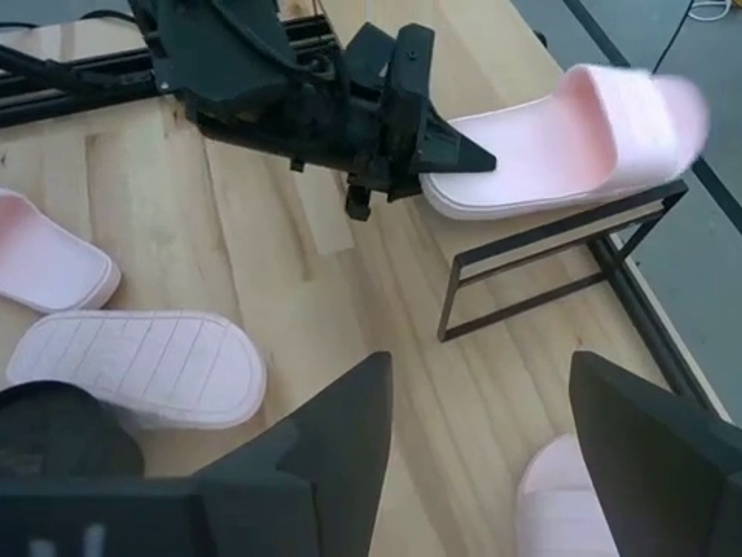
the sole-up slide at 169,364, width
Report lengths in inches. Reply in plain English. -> Side to side, the width of the sole-up slide at 169,364 is about 4.0 in.
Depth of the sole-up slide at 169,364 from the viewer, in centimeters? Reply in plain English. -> The distance from the camera to the sole-up slide at 169,364 is 42.1 cm.
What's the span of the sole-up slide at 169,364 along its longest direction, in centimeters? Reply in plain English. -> The overall length of the sole-up slide at 169,364 works out to 22.6 cm.
